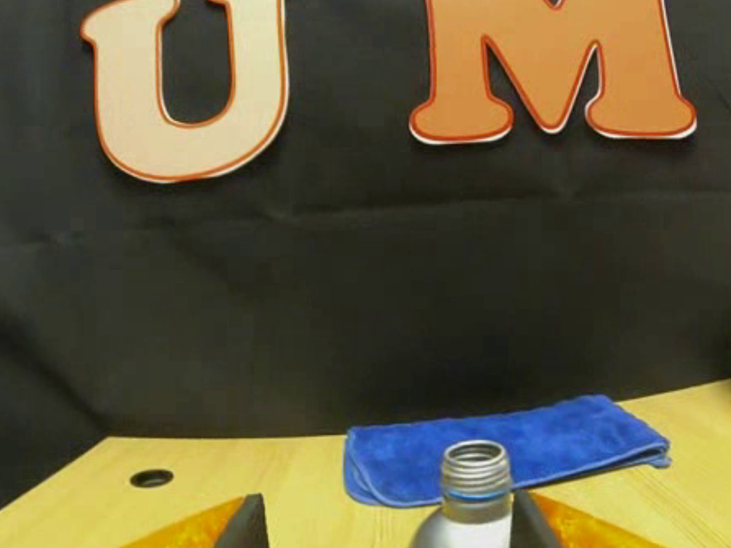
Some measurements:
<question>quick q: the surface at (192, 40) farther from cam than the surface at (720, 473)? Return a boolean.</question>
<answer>True</answer>
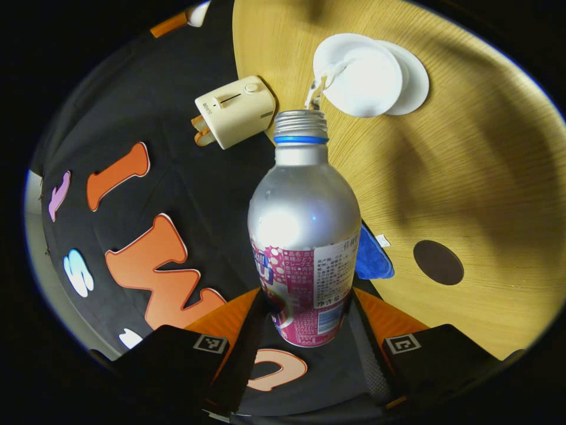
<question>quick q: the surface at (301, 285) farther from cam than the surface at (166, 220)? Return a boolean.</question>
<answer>False</answer>
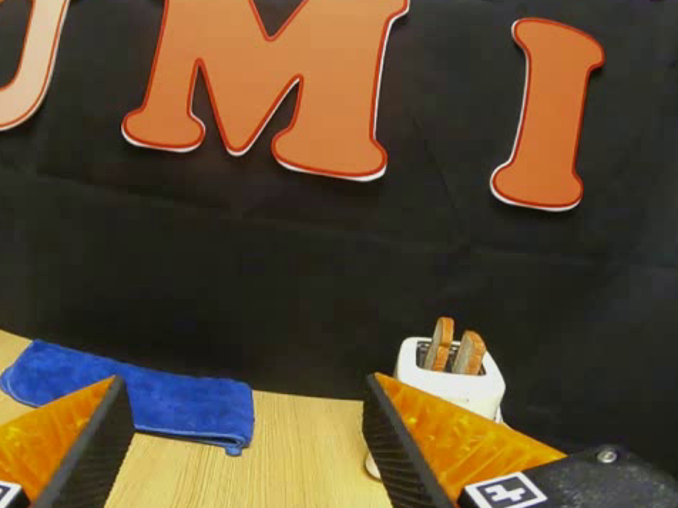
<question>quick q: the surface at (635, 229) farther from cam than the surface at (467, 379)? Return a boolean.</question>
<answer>True</answer>
